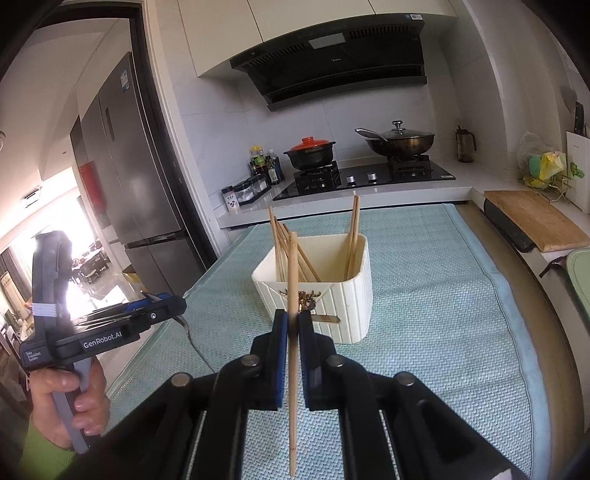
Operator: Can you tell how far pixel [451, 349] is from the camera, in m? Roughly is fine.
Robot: around 0.25 meters
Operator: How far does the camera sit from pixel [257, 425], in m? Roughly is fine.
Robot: around 0.24 meters
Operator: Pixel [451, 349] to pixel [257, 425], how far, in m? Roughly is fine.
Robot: around 0.30 meters
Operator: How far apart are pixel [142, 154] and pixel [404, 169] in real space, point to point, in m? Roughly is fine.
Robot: around 1.21 meters
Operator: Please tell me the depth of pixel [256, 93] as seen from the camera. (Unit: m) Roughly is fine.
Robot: around 1.14 meters
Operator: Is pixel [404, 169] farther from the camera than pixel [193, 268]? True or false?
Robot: false
